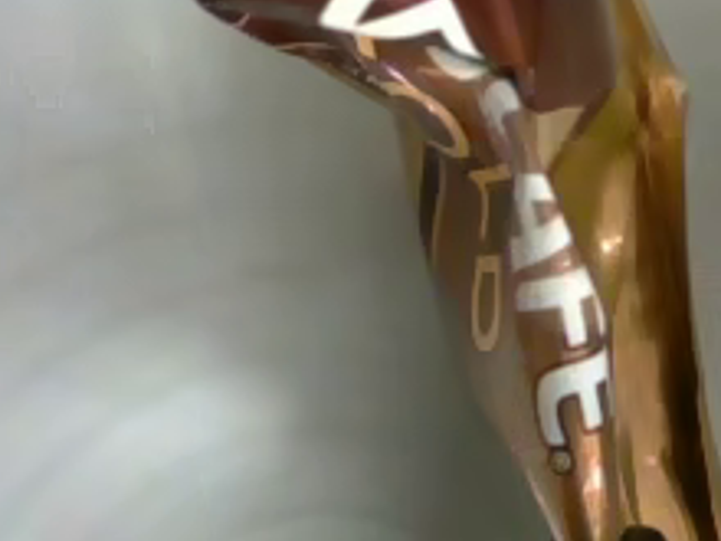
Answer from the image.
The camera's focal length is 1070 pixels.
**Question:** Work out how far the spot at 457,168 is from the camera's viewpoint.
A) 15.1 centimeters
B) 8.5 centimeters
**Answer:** B) 8.5 centimeters

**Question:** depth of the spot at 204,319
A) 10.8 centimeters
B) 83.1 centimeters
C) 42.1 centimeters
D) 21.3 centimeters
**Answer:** A) 10.8 centimeters

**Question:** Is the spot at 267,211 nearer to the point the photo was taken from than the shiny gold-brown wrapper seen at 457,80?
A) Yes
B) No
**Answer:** B) No

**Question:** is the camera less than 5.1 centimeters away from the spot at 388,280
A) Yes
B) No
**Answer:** B) No

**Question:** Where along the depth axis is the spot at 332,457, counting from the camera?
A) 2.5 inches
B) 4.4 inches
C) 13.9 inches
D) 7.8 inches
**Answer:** B) 4.4 inches

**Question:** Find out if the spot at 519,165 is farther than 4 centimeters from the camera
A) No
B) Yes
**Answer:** B) Yes

